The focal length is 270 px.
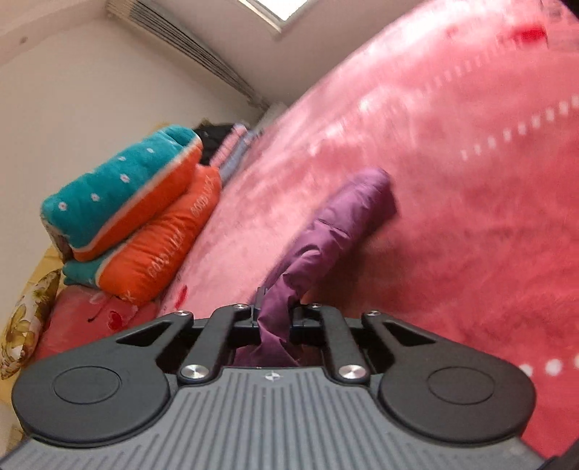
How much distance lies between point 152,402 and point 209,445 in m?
0.017

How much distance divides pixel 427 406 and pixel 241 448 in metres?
0.041

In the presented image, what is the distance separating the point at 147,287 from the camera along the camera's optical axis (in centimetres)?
64.6

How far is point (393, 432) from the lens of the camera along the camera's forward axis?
43mm

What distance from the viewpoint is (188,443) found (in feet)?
0.129

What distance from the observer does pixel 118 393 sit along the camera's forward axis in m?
0.046

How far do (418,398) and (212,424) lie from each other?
0.150ft

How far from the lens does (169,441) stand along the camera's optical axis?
0.039m

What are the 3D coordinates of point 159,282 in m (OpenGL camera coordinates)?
(-0.375, -0.111, -0.682)

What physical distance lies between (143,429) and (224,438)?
0.018 m

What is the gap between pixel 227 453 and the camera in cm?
3.8

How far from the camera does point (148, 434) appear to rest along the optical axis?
39mm

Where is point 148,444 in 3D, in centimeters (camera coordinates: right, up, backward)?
(-2.9, -4.0, -3.6)

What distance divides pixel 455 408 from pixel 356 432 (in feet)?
0.079

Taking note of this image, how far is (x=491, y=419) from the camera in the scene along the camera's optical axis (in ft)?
0.118

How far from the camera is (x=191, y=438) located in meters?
0.041

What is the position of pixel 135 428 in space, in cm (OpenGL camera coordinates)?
(-3.3, -3.9, -3.9)
